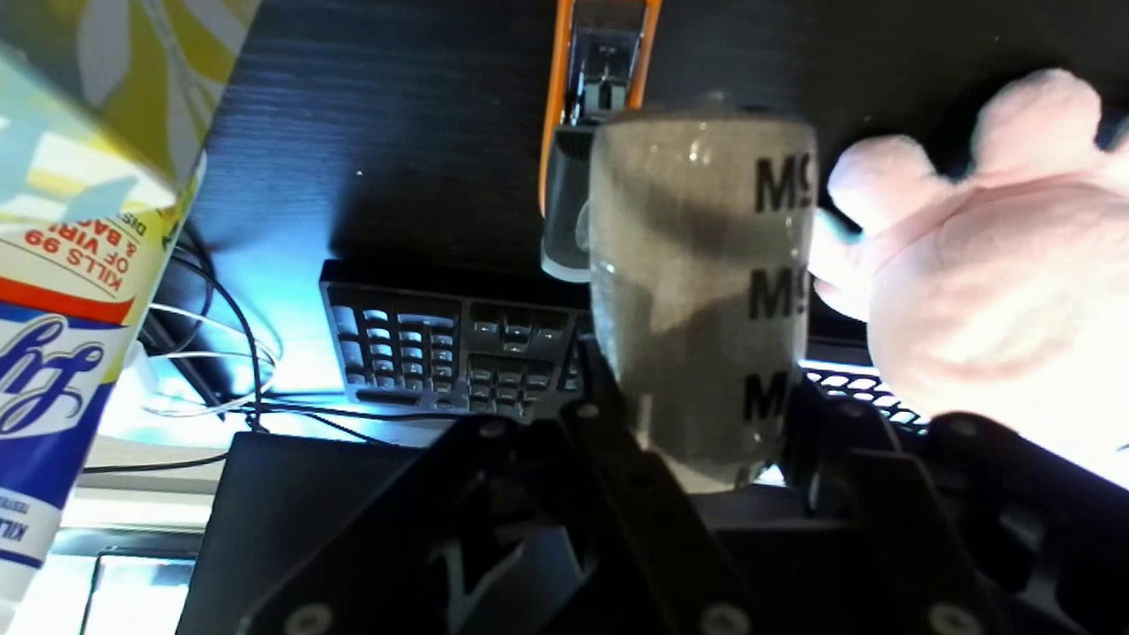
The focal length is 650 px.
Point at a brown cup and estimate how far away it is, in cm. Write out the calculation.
Location: (697, 264)
Edge pixels: (590, 285), (808, 300)
Size in pixels = √((808 − 590)² + (300 − 285)²) = 219 px
Physical size ≈ 4.7 cm
Depth = focal length × physical size / size in pixels = 650 × 4.7 / 219 = 13.9 cm
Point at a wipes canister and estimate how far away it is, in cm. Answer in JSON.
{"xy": [53, 379], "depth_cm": 21.1}
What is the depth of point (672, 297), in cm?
13.3
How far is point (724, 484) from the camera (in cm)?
14.5
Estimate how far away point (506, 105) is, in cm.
27.3
